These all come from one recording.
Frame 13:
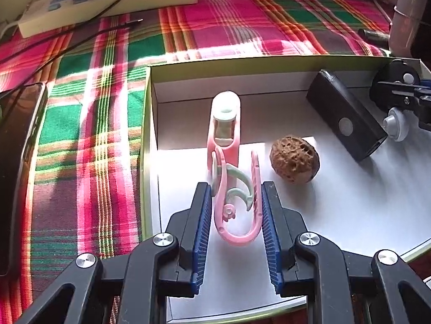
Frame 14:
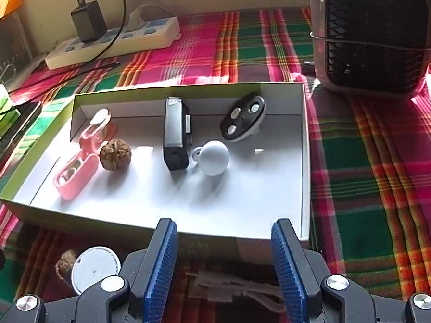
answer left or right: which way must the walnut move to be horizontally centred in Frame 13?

left

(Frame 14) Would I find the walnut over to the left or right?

left

